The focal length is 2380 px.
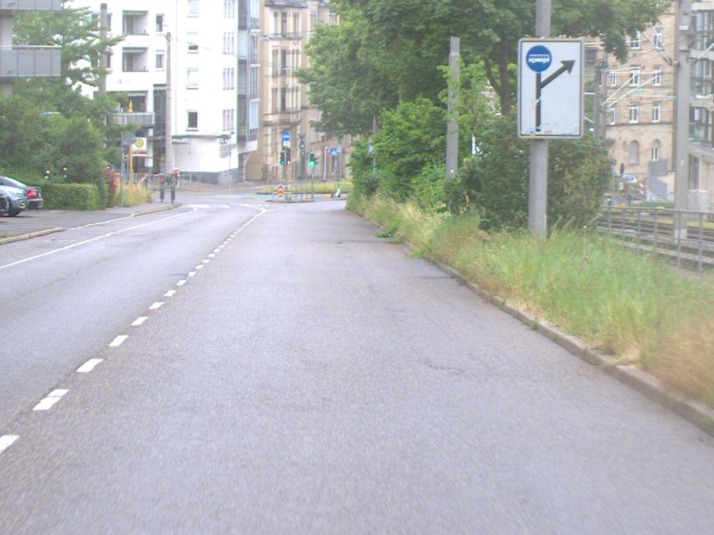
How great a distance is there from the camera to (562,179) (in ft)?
119

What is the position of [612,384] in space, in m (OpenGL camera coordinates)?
(1.97, -0.89, -18.33)

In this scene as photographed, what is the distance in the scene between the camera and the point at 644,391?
1737 cm

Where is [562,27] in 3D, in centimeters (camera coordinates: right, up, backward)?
(311, 361, -3586)

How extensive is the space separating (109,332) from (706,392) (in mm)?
8240

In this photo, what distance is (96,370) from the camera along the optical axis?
1853 cm

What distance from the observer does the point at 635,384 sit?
18179mm

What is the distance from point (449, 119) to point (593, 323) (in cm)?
3952

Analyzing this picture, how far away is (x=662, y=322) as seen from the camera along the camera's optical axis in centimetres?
1991

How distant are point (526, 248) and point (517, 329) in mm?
10183

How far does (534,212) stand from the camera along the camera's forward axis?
36.7m

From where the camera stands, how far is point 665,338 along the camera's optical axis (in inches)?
782

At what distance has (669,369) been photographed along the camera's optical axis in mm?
18398

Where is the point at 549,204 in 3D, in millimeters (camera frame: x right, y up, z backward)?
(2962, 966, -36682)

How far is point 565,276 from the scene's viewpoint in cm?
2744
